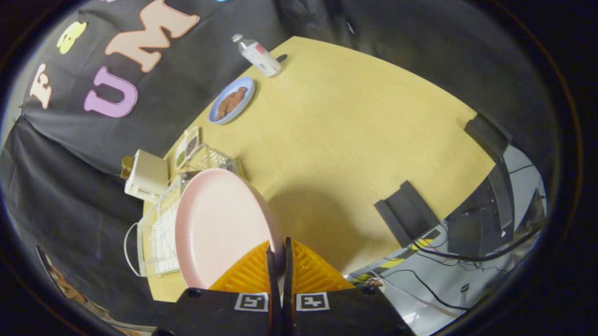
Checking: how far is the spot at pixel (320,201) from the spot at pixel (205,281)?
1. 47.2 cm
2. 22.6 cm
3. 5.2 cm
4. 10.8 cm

2.

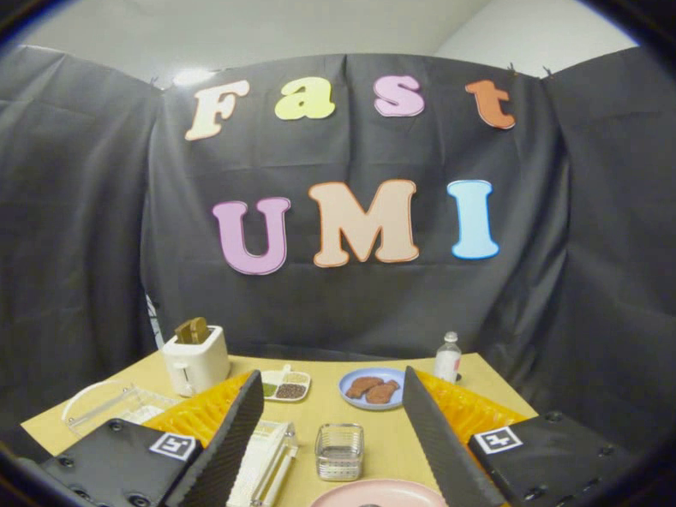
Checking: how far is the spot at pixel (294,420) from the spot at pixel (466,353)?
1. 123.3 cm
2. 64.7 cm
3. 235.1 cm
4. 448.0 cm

2.

